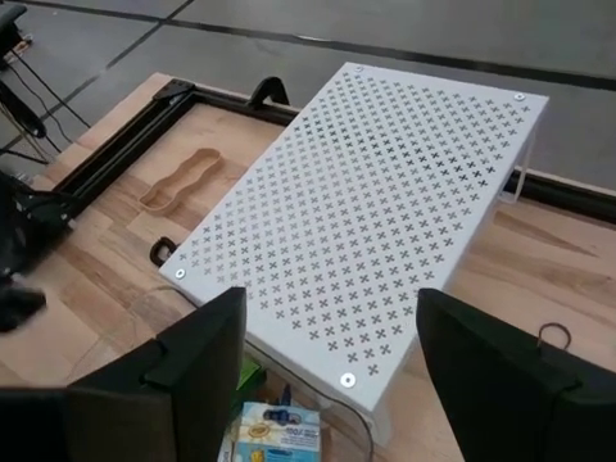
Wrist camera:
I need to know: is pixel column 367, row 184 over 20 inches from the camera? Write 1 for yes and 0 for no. 0
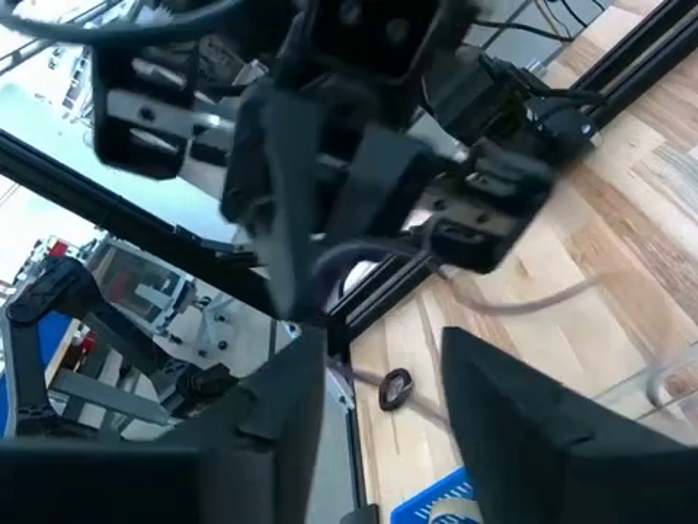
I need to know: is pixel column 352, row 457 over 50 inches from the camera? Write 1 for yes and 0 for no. 0
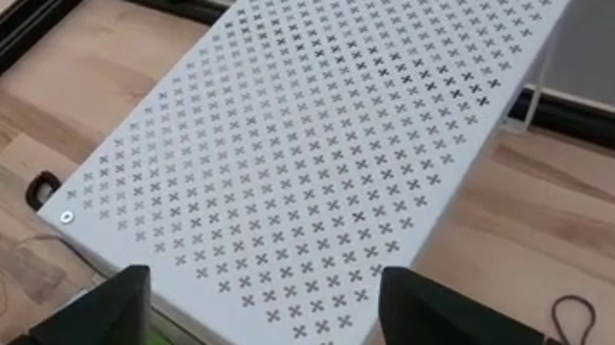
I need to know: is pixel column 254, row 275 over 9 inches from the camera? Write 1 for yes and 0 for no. 1
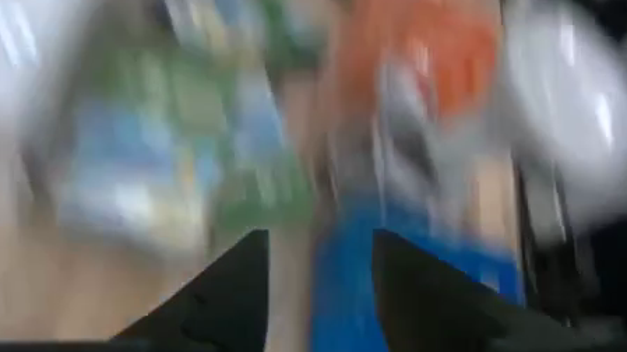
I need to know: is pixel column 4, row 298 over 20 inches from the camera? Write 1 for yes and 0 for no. 0
